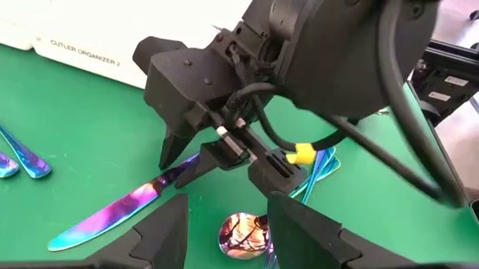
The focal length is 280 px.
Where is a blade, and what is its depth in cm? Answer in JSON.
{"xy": [118, 212], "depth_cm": 26.5}
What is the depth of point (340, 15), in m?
0.118
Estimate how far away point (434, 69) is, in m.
0.631
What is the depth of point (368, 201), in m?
0.331
